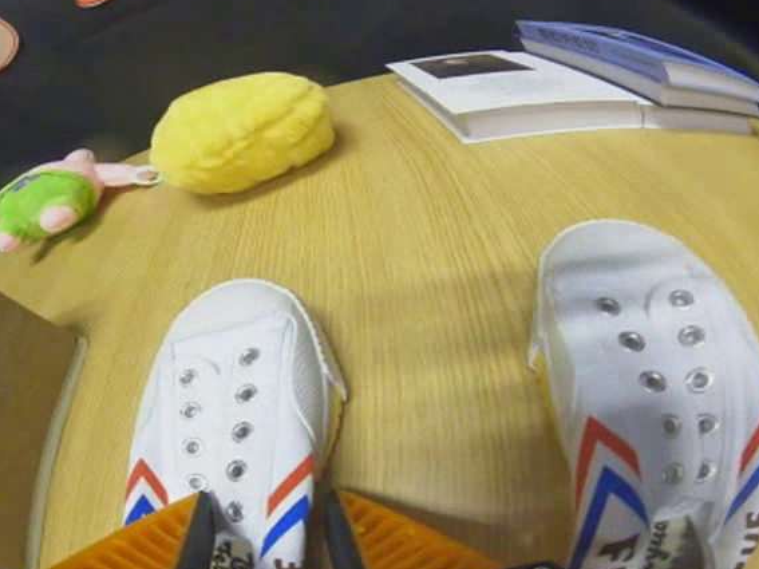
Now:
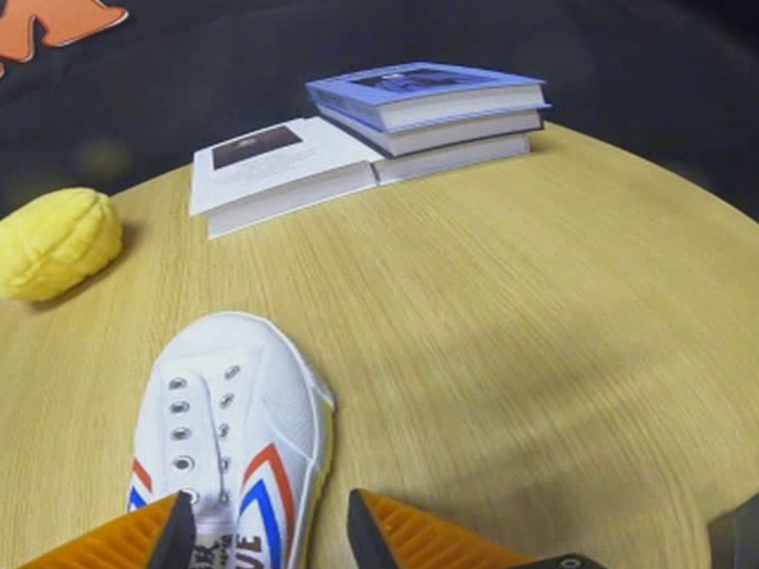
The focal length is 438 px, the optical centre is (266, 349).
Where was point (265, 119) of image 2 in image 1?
[446, 42]
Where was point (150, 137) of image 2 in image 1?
[316, 45]
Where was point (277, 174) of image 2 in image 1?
[534, 93]
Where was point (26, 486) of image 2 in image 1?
hidden
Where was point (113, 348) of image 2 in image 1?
[367, 265]
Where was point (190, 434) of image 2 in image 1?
moved
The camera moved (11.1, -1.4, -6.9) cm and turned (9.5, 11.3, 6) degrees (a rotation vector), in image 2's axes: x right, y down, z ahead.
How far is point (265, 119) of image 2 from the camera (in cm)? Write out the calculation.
Match in image 1: (446, 42)
Lens distortion: too large to triangulate
Depth by eye ≈ 62.4 cm
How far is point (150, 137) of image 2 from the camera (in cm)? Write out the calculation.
Match in image 1: (316, 45)
Lens distortion: too large to triangulate
Depth by eye ≈ 62.8 cm
